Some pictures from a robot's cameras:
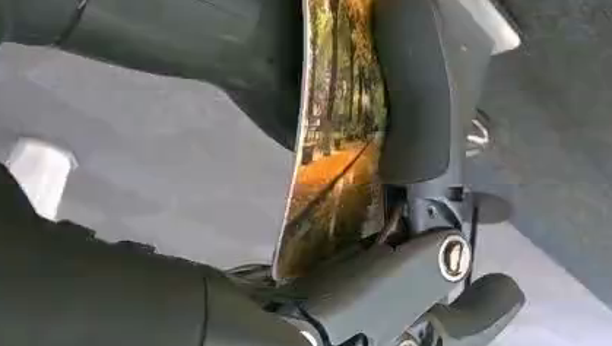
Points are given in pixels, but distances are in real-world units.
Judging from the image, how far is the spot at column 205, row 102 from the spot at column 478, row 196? 3.4ft
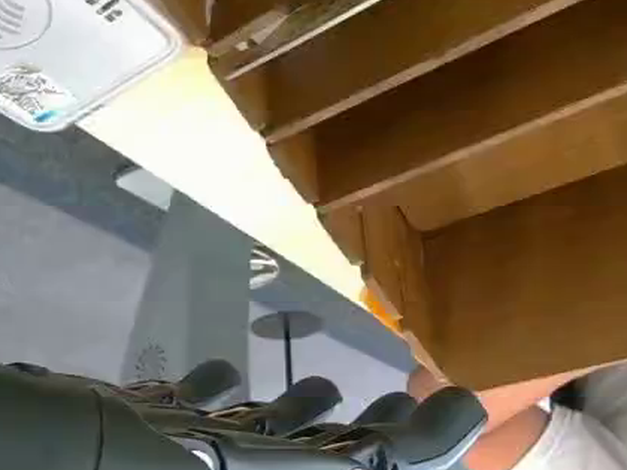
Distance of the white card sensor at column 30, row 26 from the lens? 0.7ft
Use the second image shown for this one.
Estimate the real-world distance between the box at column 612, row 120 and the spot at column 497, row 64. 0.2ft
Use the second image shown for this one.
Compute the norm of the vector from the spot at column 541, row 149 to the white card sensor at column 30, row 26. 0.5ft
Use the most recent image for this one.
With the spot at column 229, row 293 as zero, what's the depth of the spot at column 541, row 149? -4.0ft
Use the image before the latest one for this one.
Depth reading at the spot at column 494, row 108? 5.7ft
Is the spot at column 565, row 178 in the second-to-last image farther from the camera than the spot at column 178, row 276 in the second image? yep
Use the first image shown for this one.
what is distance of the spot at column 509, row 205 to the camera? 7.5ft
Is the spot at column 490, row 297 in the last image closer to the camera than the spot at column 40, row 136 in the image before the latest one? yep
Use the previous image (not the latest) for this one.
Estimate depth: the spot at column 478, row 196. 7.5ft
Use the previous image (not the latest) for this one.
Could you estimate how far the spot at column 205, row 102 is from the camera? 6.8ft
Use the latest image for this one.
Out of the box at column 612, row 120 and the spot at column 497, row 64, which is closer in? the spot at column 497, row 64
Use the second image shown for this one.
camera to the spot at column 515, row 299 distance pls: 0.7ft
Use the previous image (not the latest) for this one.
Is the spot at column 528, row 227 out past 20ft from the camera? nope
